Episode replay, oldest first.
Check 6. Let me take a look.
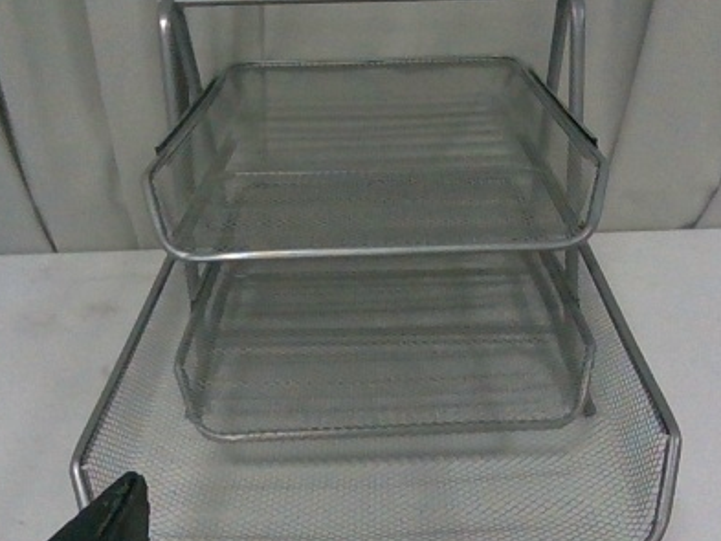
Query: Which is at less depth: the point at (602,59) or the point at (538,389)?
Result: the point at (538,389)
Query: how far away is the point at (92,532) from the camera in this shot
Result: 8.2 centimeters
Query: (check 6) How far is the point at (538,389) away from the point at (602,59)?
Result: 33.6 centimeters
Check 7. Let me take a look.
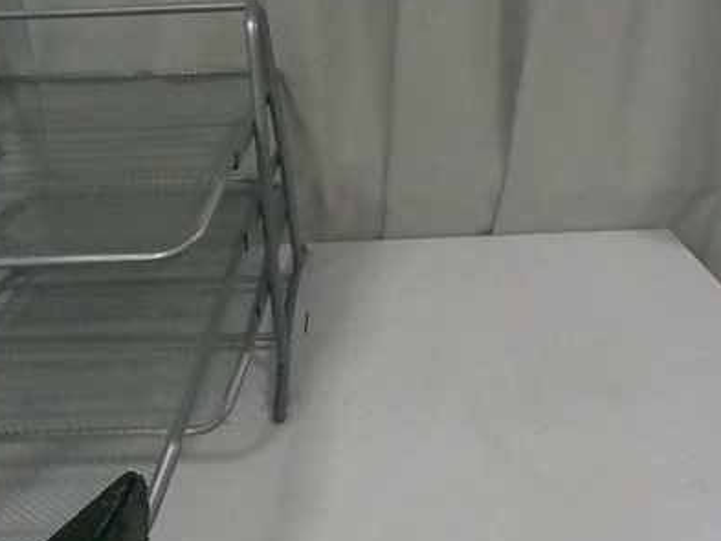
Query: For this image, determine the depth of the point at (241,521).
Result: 44.3 centimeters
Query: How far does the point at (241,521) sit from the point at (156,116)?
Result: 38.6 centimeters
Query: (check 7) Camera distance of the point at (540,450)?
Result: 49.6 centimeters
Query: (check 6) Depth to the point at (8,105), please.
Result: 66.9 centimeters
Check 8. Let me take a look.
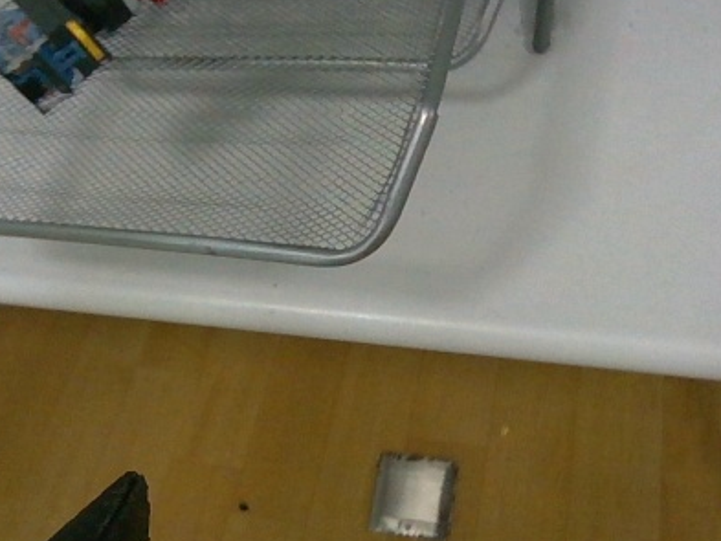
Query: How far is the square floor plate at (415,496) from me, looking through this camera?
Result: 105.8 centimeters
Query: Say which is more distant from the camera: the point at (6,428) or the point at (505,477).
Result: the point at (6,428)
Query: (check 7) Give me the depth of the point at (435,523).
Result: 43.9 centimeters
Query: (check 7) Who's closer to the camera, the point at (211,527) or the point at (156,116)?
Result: the point at (211,527)
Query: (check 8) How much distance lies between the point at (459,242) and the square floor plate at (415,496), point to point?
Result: 78.4 centimeters
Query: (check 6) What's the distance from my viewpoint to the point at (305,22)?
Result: 68.2 centimeters
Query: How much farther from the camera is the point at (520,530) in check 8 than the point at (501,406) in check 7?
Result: 46.6 centimeters
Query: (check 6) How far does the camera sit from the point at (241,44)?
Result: 67.2 centimeters
